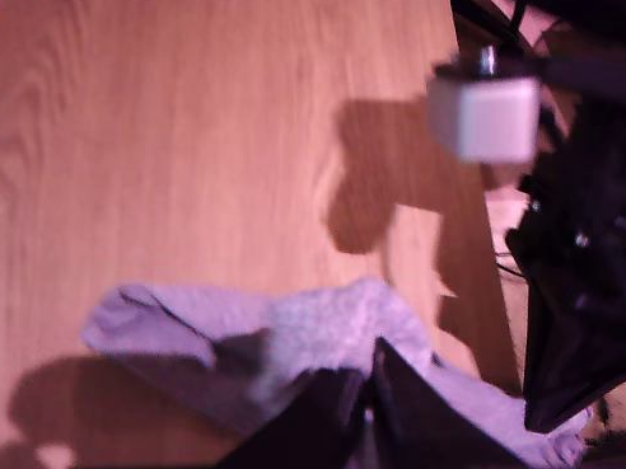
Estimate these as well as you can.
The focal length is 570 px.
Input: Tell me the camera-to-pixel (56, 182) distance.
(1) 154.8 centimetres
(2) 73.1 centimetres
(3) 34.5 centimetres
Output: (3) 34.5 centimetres
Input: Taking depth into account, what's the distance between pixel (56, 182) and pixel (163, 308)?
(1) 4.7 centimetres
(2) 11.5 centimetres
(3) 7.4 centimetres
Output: (2) 11.5 centimetres
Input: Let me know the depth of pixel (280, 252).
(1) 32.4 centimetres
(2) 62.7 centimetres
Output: (1) 32.4 centimetres
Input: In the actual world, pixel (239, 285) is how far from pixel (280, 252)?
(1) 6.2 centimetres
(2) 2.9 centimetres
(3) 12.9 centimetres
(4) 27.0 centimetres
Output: (2) 2.9 centimetres
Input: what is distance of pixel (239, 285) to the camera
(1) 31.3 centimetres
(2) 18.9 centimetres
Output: (1) 31.3 centimetres
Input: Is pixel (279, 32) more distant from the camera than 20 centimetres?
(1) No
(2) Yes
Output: (2) Yes
